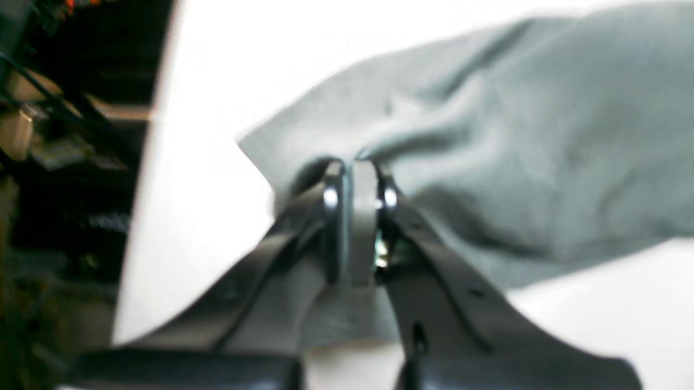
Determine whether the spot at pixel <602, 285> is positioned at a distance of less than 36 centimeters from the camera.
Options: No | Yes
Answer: Yes
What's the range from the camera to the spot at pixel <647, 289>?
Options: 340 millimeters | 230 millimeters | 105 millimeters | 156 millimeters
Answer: 230 millimeters
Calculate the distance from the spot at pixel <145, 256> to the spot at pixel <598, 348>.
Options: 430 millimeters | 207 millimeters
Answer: 430 millimeters
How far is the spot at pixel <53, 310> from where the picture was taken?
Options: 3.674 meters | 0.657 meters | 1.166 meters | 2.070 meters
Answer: 1.166 meters
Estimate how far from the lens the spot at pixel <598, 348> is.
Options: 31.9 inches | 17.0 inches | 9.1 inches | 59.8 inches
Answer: 9.1 inches
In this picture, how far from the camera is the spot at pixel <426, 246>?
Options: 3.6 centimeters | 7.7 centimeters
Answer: 7.7 centimeters
